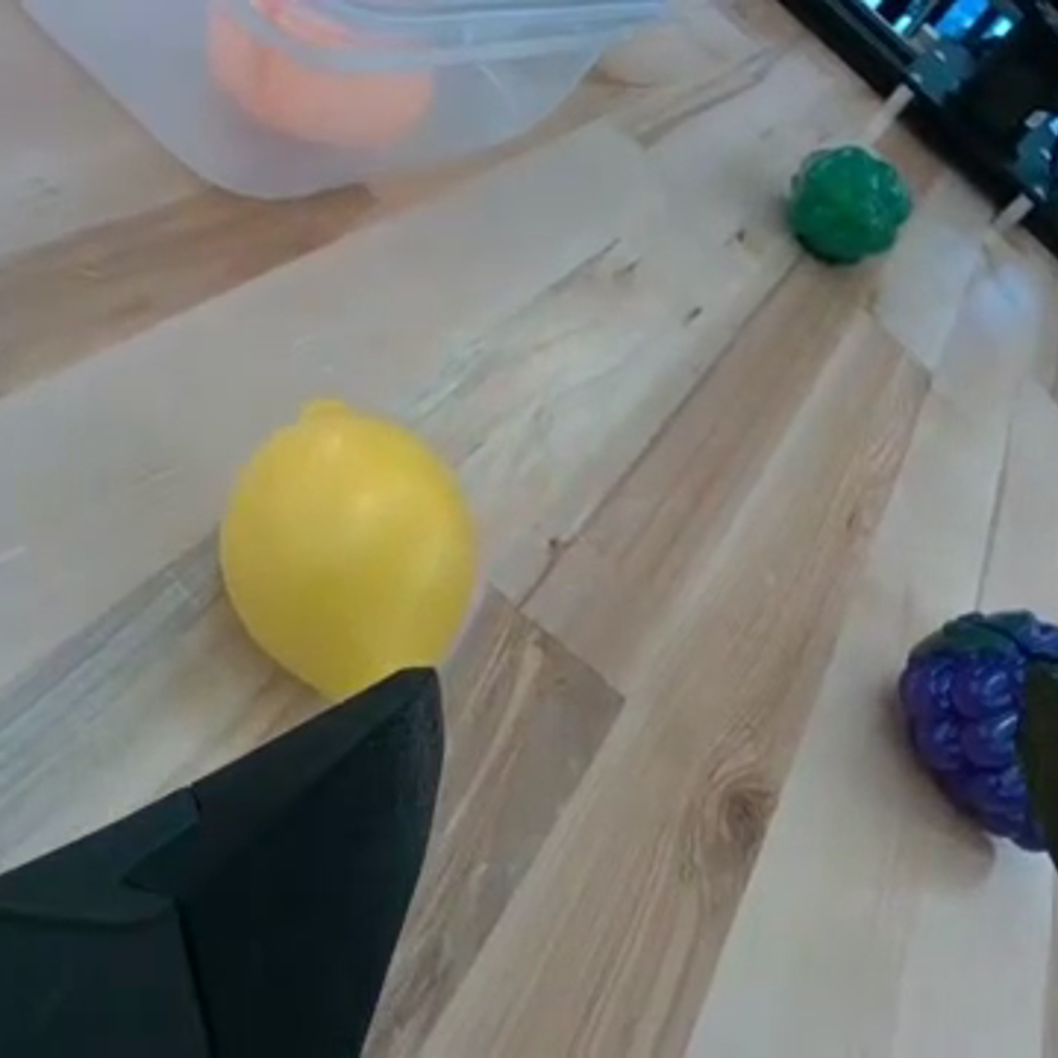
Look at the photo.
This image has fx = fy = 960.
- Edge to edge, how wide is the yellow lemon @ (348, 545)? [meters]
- The real-world width of the yellow lemon @ (348, 545) is close to 0.046 meters.
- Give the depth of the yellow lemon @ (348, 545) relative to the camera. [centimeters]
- From where the picture was taken, the yellow lemon @ (348, 545) is about 15.3 centimeters away.
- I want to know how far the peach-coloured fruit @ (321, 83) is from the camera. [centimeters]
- The distance between the lens and the peach-coloured fruit @ (321, 83) is 20.4 centimeters.
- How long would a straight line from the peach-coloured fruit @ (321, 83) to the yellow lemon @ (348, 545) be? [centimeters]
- The 3D distance between the peach-coloured fruit @ (321, 83) and the yellow lemon @ (348, 545) comes to 11.4 centimeters.
